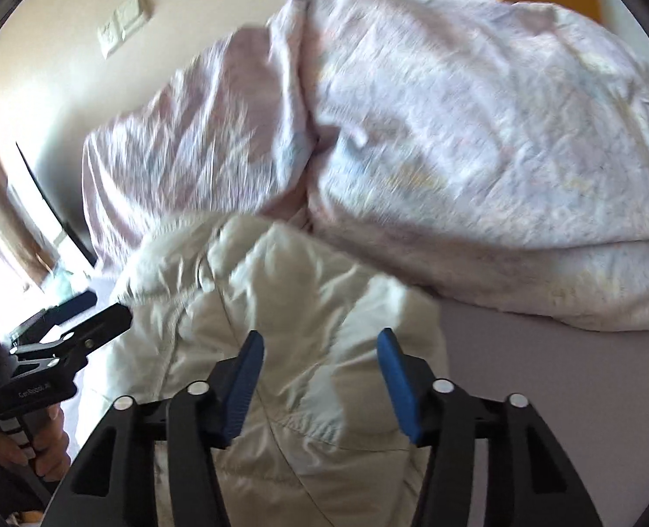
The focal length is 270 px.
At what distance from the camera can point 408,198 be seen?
214 millimetres

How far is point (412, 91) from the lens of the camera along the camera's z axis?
0.167m

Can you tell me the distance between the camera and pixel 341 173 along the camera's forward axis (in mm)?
223

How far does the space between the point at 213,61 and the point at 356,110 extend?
170 mm

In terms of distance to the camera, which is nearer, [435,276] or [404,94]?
[404,94]

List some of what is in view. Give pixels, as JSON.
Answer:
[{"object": "jacket", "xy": [303, 289]}, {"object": "wall switch plate", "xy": [123, 27]}]

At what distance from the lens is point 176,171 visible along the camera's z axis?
27.7 centimetres

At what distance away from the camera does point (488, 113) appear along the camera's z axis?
0.467 feet

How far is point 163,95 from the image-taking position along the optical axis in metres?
0.232

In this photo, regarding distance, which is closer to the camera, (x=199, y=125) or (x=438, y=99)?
(x=438, y=99)

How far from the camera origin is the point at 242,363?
0.087 meters

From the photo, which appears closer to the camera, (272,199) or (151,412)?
(151,412)

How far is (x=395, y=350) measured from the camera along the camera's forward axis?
0.097m

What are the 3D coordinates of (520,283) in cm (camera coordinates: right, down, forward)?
(19.6, 1.8, 21.6)

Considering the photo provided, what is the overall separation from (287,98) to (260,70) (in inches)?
1.83

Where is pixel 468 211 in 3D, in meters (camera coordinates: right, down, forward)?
(0.121, -0.045, 0.200)

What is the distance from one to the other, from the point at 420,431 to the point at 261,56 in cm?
30.9

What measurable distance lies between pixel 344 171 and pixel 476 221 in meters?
0.124
